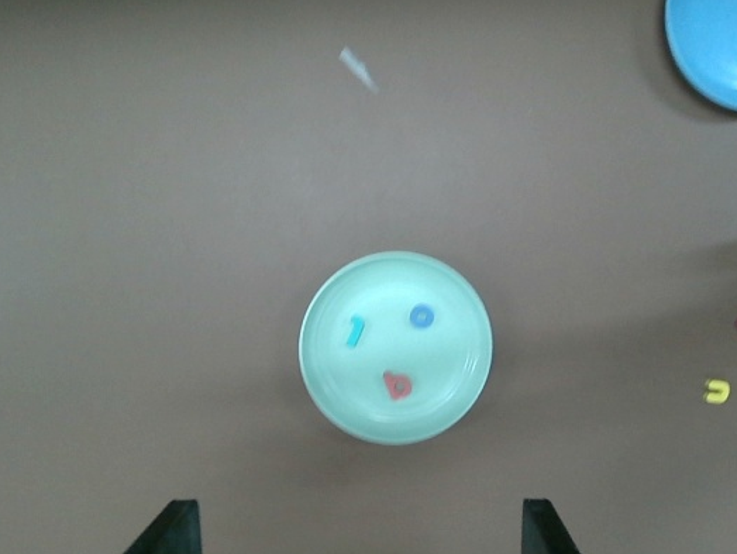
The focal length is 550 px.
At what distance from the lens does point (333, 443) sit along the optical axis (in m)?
0.58

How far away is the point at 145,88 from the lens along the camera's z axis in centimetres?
57.0

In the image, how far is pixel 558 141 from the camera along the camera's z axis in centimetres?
56.9

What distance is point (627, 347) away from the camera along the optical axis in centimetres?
57.8

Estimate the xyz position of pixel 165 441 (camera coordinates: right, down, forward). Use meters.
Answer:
(-0.217, 0.177, 0.587)

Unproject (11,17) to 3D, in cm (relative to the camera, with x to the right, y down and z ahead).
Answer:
(-35.0, -25.5, 56.8)

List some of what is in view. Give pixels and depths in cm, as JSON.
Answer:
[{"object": "green plate", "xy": [345, 384], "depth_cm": 57.2}]

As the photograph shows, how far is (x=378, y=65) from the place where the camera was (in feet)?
1.86

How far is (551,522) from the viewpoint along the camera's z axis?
0.13m

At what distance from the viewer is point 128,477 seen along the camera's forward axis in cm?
58.8

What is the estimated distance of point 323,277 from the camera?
0.58 metres

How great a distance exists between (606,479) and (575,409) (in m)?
0.09

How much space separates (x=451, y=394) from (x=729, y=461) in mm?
331

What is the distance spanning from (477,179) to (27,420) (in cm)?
53.9

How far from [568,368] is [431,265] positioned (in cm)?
19.1
